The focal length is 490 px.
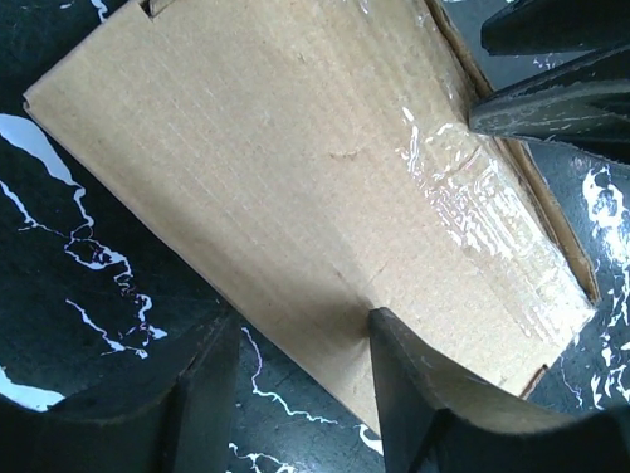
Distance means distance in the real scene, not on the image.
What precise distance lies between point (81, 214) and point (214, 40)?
0.243 feet

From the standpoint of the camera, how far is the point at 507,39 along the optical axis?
154 mm

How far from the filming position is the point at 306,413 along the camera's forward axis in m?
0.203

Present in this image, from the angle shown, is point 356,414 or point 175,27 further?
point 356,414

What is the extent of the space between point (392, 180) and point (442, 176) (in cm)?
1.9

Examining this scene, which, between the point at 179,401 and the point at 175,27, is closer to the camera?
the point at 179,401

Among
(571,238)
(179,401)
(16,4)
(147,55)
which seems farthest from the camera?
(571,238)

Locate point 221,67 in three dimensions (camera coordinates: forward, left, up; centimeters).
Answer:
(11.2, 2.1, 3.8)

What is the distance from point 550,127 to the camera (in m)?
0.143

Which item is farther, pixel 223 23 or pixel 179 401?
pixel 223 23

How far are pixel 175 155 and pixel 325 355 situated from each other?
7.1cm

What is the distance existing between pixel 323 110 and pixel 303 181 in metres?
0.019

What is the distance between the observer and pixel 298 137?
126mm

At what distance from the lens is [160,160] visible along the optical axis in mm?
110

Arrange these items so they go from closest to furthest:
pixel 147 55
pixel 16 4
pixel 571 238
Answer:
pixel 147 55, pixel 16 4, pixel 571 238

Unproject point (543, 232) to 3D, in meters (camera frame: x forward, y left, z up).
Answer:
(0.174, -0.082, 0.002)

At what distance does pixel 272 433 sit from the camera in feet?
0.649

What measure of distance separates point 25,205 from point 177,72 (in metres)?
0.071

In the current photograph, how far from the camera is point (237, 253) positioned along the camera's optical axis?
124 millimetres

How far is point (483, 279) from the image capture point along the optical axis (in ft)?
0.548

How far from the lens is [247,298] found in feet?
0.419

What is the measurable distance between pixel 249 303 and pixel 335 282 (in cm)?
2.6

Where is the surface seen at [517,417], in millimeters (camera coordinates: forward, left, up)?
(67, -28, -25)
